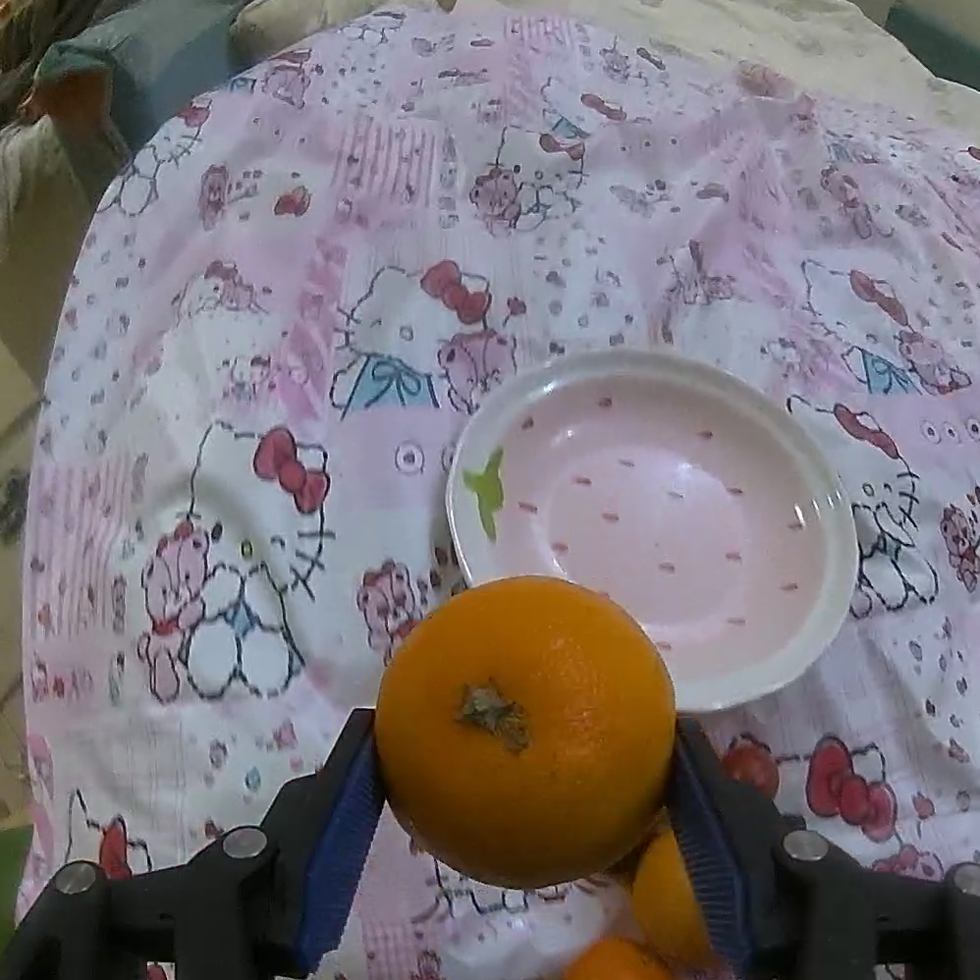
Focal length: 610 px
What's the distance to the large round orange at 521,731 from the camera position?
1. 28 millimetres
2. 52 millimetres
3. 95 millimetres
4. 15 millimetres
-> 3. 95 millimetres
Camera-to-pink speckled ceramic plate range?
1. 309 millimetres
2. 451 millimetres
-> 1. 309 millimetres
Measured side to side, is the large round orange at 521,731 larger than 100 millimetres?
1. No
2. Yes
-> 1. No
